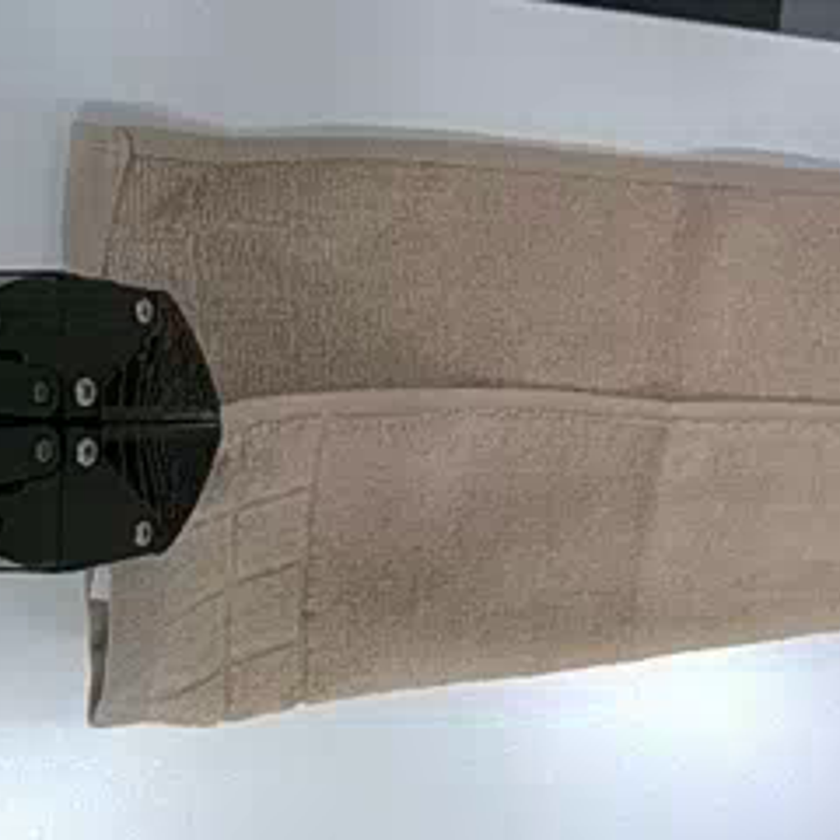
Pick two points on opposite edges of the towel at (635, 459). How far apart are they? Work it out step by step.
Actual size ≈ 21.5 cm
Edge pixels: (635, 159), (635, 656)
Size in pixels = 656 − 159 = 497 px
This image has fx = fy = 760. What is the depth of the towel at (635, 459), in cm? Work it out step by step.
Distance = focal length × actual size ÷ size in pixels = 760 × 21.5 ÷ 497 = 32.9 cm
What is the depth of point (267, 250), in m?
0.252
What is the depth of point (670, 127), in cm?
29.3
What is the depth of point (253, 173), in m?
0.246
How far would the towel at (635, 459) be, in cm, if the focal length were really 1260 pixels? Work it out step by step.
Distance = focal length × actual size ÷ size in pixels = 1260 × 21.5 ÷ 497 = 54.5 cm
